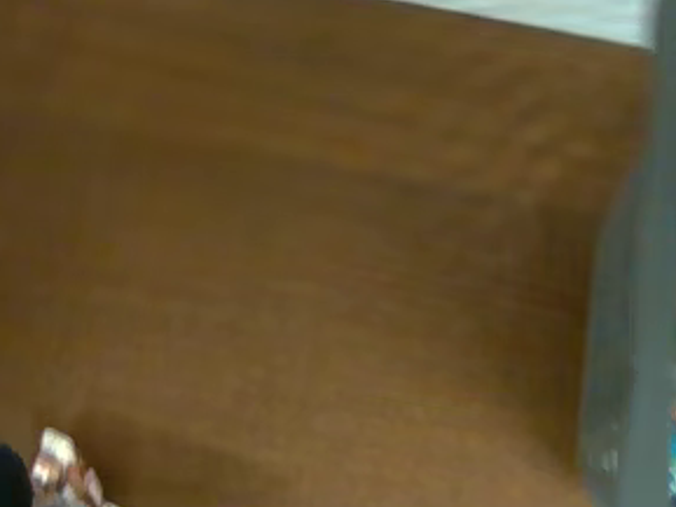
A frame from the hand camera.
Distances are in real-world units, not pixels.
| distance between pixel x=312, y=209 and pixel x=490, y=349 | 6.4 inches. |
| pixel x=312, y=209 depth (from camera) | 22.1 inches. |
| camera-to-pixel x=483, y=5 distance | 23.2 inches. |
| pixel x=76, y=94 range from camera | 23.7 inches. |
